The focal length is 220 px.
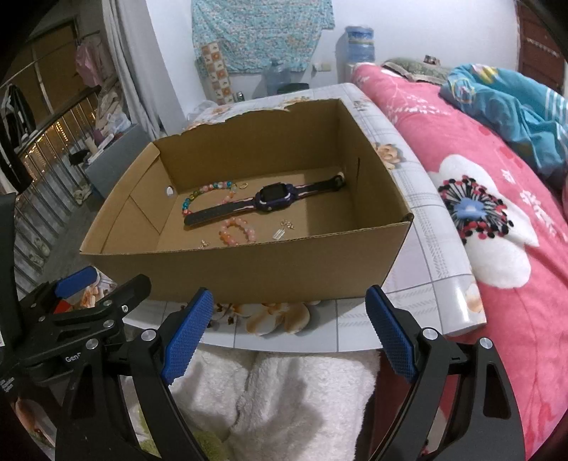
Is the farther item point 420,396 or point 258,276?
point 258,276

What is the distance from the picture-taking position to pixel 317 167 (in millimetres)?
310

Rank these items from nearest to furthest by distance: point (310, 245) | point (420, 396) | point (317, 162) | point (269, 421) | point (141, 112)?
point (420, 396) < point (310, 245) < point (269, 421) < point (317, 162) < point (141, 112)

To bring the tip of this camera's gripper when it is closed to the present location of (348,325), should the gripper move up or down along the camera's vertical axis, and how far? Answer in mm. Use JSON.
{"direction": "down", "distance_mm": 43}

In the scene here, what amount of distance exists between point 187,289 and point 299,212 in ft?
0.504

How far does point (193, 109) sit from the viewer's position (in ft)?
5.250

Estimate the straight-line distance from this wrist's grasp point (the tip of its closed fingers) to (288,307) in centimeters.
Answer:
7.1

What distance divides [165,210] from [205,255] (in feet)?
0.734

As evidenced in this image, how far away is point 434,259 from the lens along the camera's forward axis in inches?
7.13

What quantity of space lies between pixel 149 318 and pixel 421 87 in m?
0.791

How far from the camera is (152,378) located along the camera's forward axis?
0.047 m

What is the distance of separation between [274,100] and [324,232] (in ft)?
1.682

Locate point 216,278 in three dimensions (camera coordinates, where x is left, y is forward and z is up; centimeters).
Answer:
(5.5, 15.3, -3.3)

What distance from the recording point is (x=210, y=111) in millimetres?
612

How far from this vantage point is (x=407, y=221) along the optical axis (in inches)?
4.43

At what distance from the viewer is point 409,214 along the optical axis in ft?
0.355

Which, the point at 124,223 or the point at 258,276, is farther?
the point at 124,223

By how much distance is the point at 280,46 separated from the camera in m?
1.468

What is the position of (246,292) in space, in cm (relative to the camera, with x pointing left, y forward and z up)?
(3.7, 17.4, -4.9)

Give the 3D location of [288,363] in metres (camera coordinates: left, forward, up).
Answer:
(0.002, 0.177, -0.120)

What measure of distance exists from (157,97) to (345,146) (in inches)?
75.33

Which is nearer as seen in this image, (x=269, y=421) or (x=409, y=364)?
(x=409, y=364)

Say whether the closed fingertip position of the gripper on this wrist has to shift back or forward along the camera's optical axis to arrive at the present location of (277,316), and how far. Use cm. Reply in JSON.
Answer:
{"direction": "forward", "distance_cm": 6.0}

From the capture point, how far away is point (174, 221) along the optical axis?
0.291 m

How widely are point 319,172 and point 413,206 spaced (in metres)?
0.140

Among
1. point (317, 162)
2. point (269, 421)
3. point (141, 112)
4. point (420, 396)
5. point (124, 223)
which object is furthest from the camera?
point (141, 112)

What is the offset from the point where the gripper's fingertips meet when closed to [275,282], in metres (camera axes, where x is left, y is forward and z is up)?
(0.013, 0.029, 0.001)
